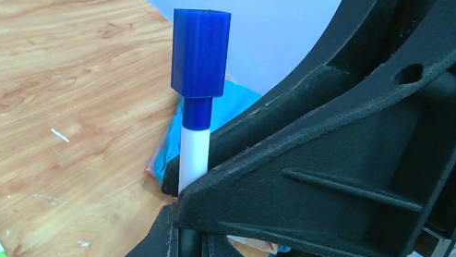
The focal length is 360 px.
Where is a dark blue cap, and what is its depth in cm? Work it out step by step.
Pixel: (201, 30)
Opposite edges: (198, 97), (202, 10)
Size in the image = √((202 - 198)² + (97 - 10)²) = 87 px
Actual size ≈ 2.2 cm
Depth = focal length · actual size / size in the image = 360 · 2.2 / 87 = 9.1 cm
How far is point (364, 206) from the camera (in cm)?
12.3
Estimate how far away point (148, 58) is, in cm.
61.4
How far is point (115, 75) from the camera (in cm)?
55.1
